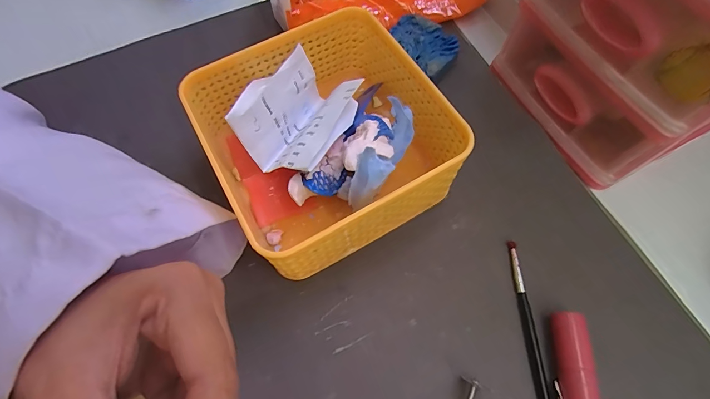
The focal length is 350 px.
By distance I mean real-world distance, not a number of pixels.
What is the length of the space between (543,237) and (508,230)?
0.074 ft

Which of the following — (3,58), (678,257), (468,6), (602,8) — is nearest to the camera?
(602,8)

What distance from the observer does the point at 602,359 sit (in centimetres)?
19.8

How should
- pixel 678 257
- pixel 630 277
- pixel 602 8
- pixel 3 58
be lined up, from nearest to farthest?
pixel 602 8, pixel 630 277, pixel 678 257, pixel 3 58

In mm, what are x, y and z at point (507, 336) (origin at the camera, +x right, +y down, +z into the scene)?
(88, 80, 204)

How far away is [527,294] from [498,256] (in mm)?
27

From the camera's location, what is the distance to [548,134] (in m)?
0.263

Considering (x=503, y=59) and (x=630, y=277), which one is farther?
(x=503, y=59)

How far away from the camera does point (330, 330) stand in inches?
8.22

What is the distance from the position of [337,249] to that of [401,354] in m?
0.072

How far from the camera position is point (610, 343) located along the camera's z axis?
20.2 cm

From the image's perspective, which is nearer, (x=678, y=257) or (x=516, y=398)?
(x=516, y=398)

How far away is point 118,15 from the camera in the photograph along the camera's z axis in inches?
14.50

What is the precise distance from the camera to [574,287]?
0.707ft

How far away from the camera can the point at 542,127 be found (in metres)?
0.267

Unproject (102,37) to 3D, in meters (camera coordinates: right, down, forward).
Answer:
(-0.286, -0.184, 0.398)

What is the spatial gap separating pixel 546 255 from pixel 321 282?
14.4 centimetres

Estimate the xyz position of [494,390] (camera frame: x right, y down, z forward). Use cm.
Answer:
(7.7, 10.6, 19.5)

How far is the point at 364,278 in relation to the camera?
22.1 centimetres

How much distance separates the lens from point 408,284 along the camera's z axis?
0.218 meters

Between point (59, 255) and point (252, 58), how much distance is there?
0.147 metres

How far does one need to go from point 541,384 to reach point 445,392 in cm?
5.2
